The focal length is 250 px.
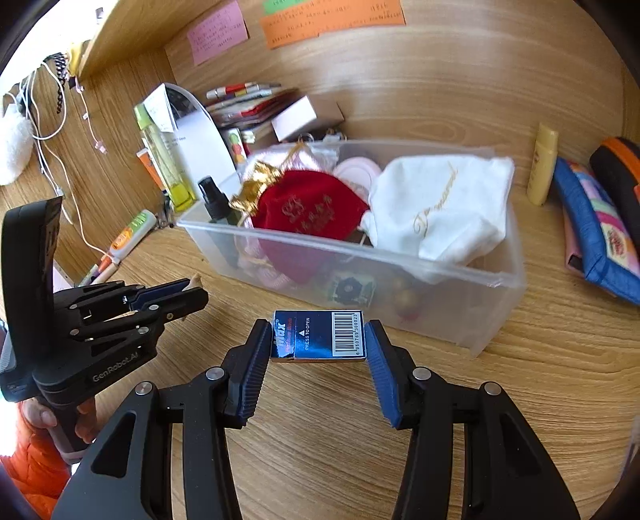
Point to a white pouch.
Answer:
(440,208)

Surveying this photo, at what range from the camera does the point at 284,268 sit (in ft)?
0.55

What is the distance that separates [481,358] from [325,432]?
11.2cm

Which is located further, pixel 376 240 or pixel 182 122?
pixel 182 122

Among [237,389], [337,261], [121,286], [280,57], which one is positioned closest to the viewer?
[237,389]

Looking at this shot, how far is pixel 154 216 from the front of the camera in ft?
1.23

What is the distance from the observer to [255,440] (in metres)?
0.13

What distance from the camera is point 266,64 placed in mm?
291

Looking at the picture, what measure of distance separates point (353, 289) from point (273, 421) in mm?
101

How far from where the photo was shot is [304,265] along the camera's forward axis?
0.498 ft

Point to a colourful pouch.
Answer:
(600, 236)

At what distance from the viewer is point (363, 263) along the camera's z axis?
0.12 m

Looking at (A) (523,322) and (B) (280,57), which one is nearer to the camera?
(A) (523,322)

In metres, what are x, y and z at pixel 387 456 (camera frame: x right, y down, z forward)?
(0.041, 0.109, 0.106)

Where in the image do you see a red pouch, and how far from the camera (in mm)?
[308, 208], 166 mm

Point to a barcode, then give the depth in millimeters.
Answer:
(345, 335), 119 millimeters

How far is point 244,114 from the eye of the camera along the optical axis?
0.26 m

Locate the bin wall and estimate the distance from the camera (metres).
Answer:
(460, 296), 0.104 metres

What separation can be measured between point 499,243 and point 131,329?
21.4 cm

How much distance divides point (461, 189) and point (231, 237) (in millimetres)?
162

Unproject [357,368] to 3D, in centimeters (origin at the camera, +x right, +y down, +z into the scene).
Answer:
(2.7, 6.8, 15.1)

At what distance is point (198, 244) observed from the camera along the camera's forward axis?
0.701 feet
